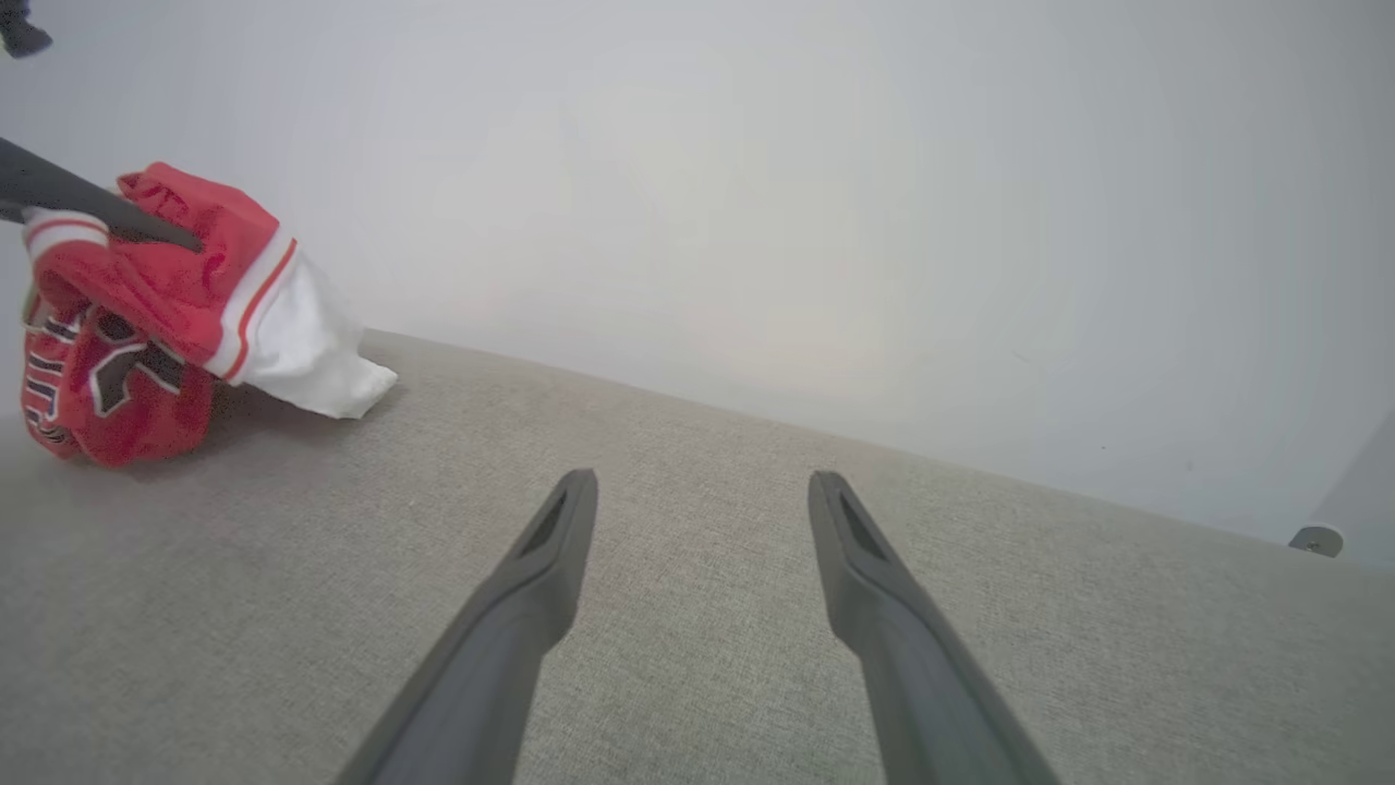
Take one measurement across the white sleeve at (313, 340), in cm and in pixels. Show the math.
True size: about 9.0 cm
Opposite edges: (261, 313), (394, 382)
Apparent size = sqrt((394 - 261)^2 + (382 - 313)^2) = 150 px
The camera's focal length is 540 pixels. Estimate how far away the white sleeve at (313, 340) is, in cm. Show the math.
Distance from the camera = focal length * true size / apparent size = 540 * 9.0 / 150 = 32.4 cm
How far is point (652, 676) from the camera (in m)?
0.199
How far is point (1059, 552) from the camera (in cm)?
26.9
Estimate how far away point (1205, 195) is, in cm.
33.2
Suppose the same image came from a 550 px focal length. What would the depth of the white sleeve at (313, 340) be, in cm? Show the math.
Distance from the camera = focal length * true size / apparent size = 550 * 9.0 / 150 = 33.0 cm
